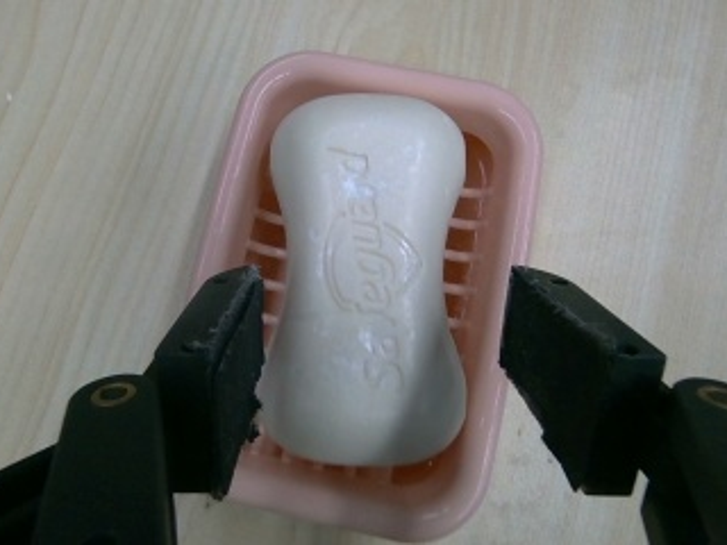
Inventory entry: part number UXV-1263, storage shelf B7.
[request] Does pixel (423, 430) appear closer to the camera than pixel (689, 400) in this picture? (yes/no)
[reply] No
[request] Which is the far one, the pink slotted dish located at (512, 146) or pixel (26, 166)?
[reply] Pixel (26, 166)
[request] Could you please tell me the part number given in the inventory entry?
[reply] The part number is UXV-1263.
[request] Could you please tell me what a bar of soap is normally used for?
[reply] It is normally used for washing hands and the body.
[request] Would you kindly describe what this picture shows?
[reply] A white bar of Safeguard soap rests in a pink slotted dish on a light wood-grain surface, with two black gripper jaws on either side.
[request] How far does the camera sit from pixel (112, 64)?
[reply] Approximately 6.7in
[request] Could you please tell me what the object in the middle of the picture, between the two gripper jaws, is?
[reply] It is a white bar of soap.
